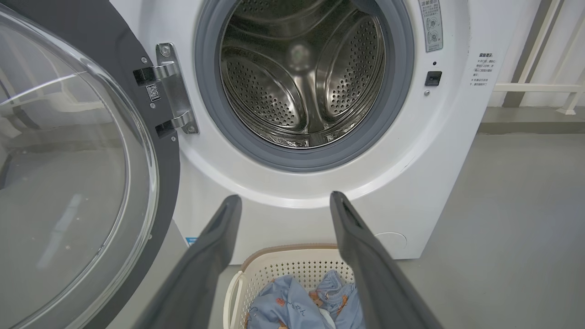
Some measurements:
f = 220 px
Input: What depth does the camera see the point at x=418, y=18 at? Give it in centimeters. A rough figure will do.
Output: 29 cm.
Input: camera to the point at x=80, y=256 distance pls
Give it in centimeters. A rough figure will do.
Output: 22 cm.
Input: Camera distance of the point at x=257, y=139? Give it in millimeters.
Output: 413 mm.
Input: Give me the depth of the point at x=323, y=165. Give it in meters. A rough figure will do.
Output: 0.42 m.
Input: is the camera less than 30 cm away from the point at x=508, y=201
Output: No.
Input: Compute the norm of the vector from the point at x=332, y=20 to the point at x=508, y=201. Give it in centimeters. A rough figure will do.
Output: 81 cm.
